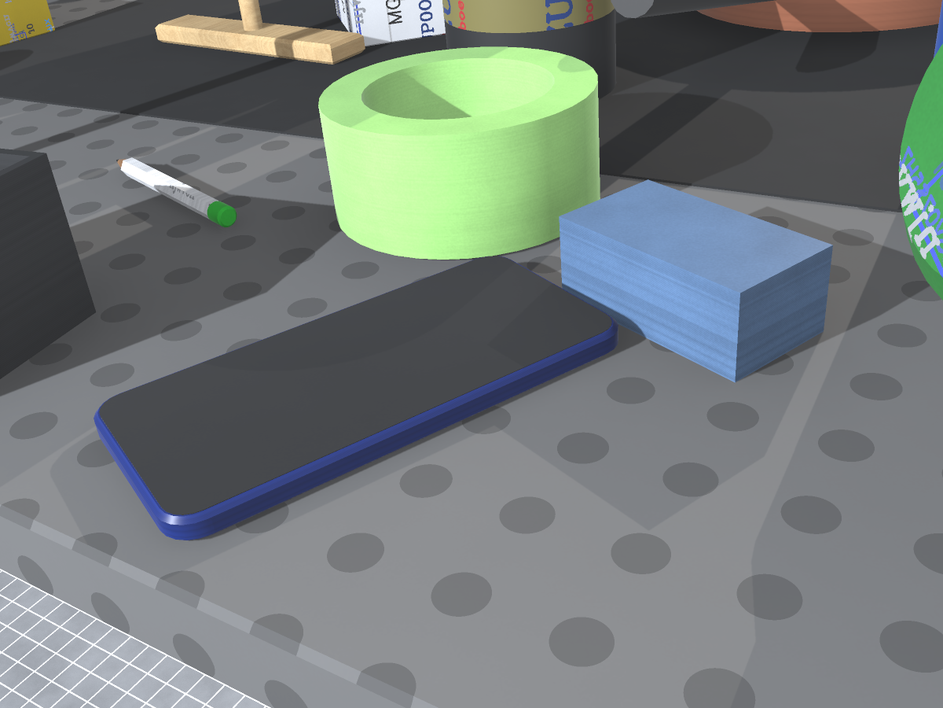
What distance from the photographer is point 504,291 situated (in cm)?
34.5

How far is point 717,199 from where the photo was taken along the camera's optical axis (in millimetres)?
414

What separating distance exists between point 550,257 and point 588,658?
0.19 m

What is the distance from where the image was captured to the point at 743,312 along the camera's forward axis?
0.29 m

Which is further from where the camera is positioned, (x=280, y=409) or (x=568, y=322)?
(x=568, y=322)

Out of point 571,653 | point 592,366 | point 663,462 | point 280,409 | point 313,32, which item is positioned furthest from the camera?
point 313,32

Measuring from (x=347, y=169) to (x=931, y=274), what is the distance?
0.24 metres

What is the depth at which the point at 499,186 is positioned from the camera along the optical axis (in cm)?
37.2

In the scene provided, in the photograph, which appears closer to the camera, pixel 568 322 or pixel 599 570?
pixel 599 570

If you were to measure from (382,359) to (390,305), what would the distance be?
34 millimetres

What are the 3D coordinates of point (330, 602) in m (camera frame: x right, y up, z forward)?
(-0.033, -0.058, 0.241)

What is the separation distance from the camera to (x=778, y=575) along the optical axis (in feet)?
0.78

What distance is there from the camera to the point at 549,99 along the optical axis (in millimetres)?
383

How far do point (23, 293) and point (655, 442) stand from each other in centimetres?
21.3

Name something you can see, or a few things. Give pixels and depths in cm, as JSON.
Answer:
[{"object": "pencil", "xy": [179, 192], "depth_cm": 44.9}, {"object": "phone", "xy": [343, 392], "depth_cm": 30.1}]

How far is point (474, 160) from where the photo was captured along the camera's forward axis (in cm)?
36.5

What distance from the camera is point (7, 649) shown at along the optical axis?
42.31 inches

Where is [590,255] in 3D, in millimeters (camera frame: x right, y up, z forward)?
(39, 32, 335)
